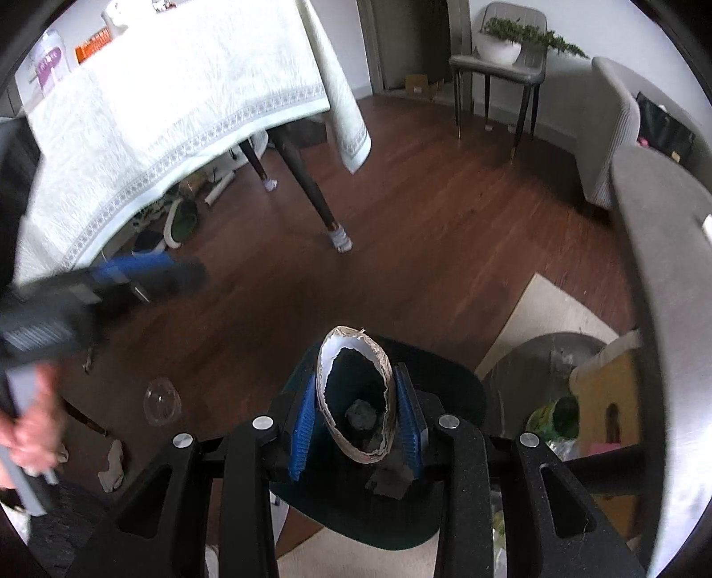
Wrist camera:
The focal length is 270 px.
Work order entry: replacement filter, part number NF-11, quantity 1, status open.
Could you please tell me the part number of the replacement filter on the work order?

The part number of the replacement filter is NF-11.

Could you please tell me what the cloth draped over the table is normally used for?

It is normally used to cover and protect a table.

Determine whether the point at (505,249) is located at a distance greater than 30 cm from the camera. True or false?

True

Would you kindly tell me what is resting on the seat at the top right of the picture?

It is a leafy green plant in a white pot.

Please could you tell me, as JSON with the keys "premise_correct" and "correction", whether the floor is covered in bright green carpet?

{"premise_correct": false, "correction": "The floor is mostly dark reddish-brown with a wood look, not bright green carpet."}

